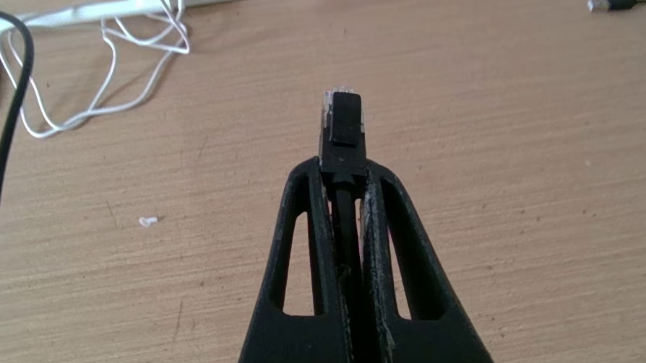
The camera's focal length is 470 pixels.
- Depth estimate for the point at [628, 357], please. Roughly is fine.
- That's 9in.
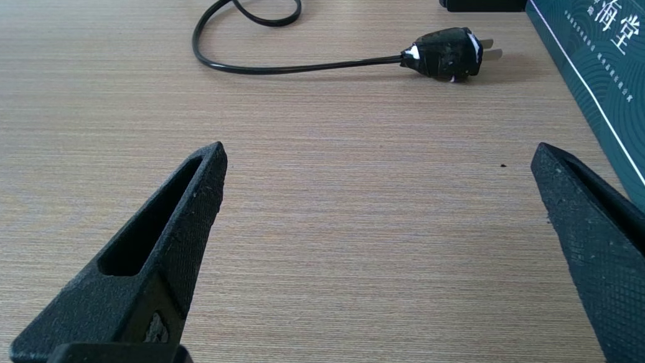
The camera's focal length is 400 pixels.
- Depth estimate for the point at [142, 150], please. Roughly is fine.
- That's 8in.
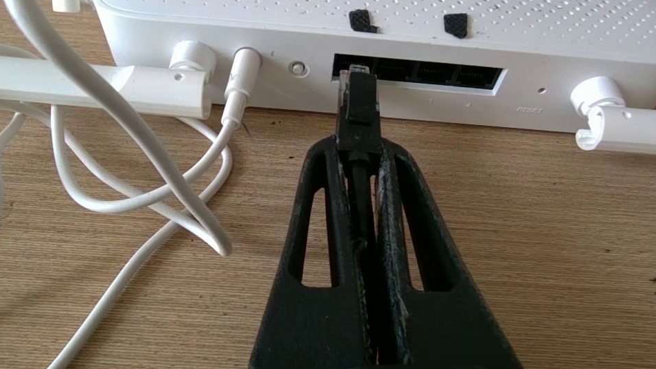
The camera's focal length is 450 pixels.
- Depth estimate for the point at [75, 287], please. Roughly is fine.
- That's 5in.
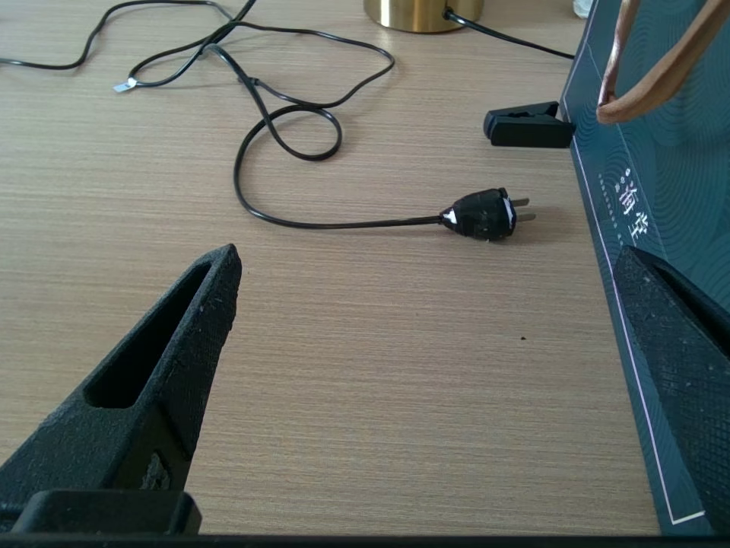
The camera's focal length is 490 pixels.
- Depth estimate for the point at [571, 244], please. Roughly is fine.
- That's 12in.
